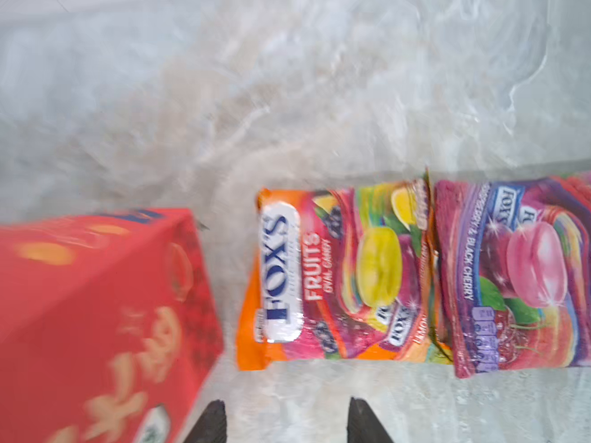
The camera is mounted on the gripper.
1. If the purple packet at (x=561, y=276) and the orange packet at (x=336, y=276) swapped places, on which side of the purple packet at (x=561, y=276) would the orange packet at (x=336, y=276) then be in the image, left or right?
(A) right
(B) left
(A)
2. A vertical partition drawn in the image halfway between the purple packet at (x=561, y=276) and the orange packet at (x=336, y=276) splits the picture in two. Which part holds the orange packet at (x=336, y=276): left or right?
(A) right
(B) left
(B)
